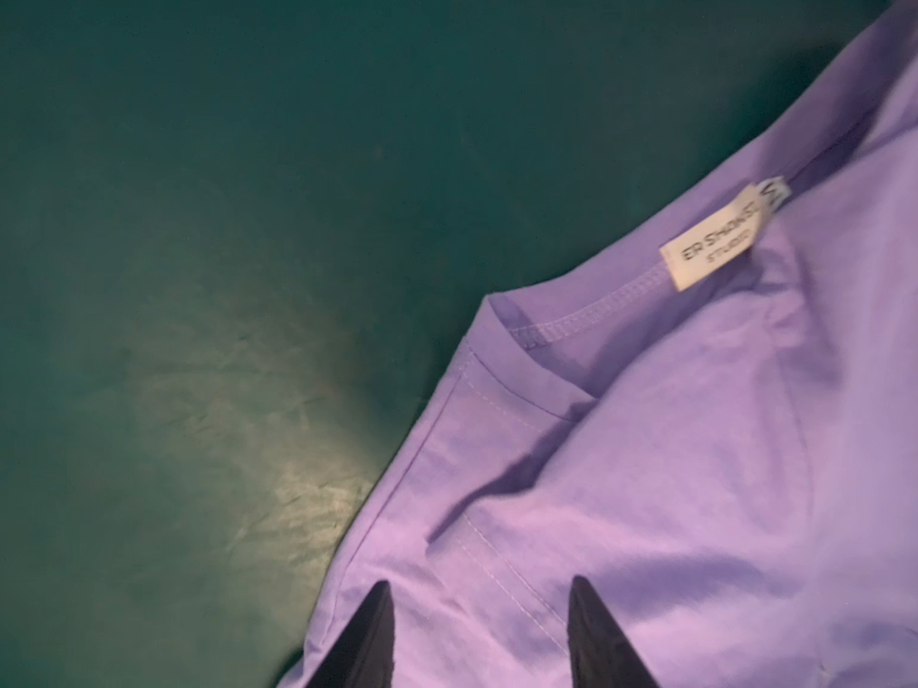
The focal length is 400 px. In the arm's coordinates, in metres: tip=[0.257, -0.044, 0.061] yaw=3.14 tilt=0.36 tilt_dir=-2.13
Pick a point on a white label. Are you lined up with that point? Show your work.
White label: pixel (716, 243)
Going straight down, the gripper lands at: (450, 487)
Error right in the picture ≈ 0.094 m
Error up in the picture ≈ 0.079 m
Picture right, in the arm's axes = (cos(yaw), sin(yaw)) = (cos(3.14), sin(3.14)) = (-1.000, 0.002)
Picture up, in the arm's axes = (-sin(yaw), cos(yaw)) = (-0.002, -1.000)
Move = error right × picture right + error up × picture up = 0.094 × (-1.000, 0.002) + 0.079 × (-0.002, -1.000) = (-0.094, -0.079) m
New position = tip + move = (0.257, -0.044) + (-0.094, -0.079) = (0.163, -0.123) m
Distance to move = √((-0.094)² + (-0.079)²) = 0.123 m
Lined up (within 0.02 m)? 0.123 ≥ 0.02, so no
